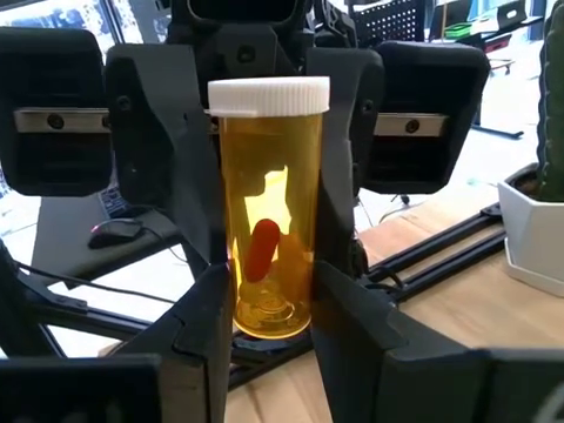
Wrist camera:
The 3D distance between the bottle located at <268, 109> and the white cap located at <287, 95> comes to 0.5 cm.
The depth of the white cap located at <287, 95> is 7.8 cm.
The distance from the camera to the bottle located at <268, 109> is 7.9 cm.
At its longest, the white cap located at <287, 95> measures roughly 2.6 cm.
